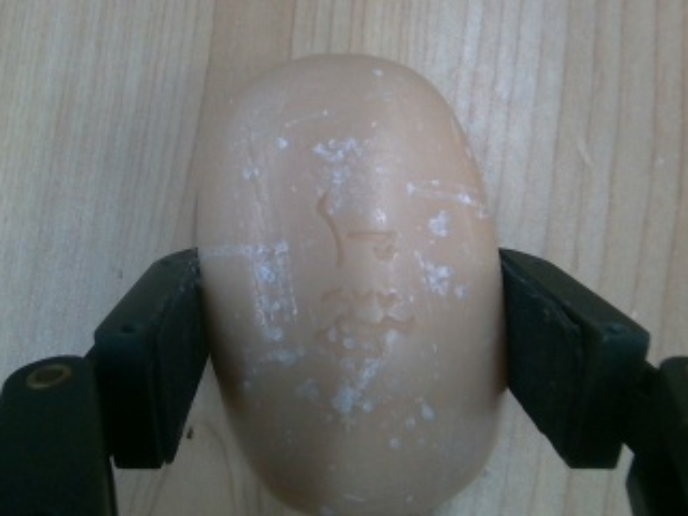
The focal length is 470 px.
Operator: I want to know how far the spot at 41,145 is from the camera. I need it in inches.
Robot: It's 4.2 inches away.
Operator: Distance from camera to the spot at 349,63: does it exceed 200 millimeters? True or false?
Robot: false
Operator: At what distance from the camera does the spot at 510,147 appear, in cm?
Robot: It's about 11.2 centimeters away.
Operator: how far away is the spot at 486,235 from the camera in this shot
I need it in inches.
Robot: Close to 3.2 inches.
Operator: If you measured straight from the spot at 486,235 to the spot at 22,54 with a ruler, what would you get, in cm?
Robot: That's roughly 11.6 centimeters.
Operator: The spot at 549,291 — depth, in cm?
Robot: That's 7.8 centimeters.
